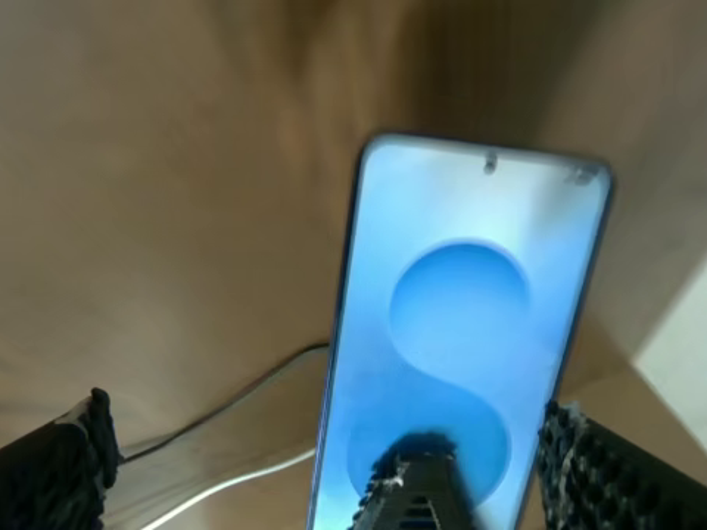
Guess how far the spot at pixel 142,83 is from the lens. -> The distance from the camera to the spot at pixel 142,83 is 0.154 m.
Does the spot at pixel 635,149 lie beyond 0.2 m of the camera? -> yes
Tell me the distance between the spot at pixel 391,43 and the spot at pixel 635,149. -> distance from the spot at pixel 391,43 to the spot at pixel 635,149 is roughly 0.203 m
